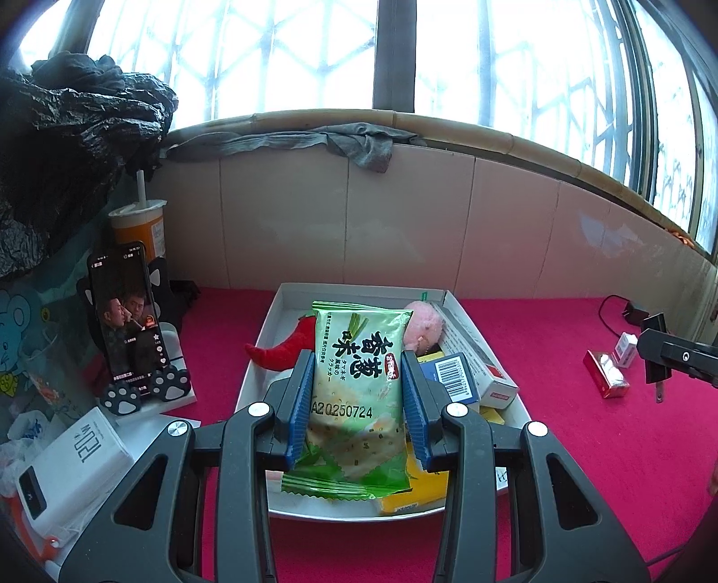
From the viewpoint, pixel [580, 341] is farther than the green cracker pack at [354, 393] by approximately 10.2 inches.
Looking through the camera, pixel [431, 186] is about 15.4 inches away.
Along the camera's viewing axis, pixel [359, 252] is 17.1 inches out.
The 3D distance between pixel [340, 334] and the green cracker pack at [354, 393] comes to 1.1 inches.
